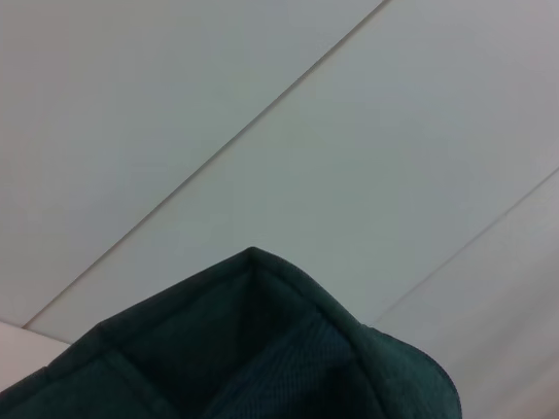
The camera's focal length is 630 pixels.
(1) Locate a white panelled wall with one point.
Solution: x=194, y=74
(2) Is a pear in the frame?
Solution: no
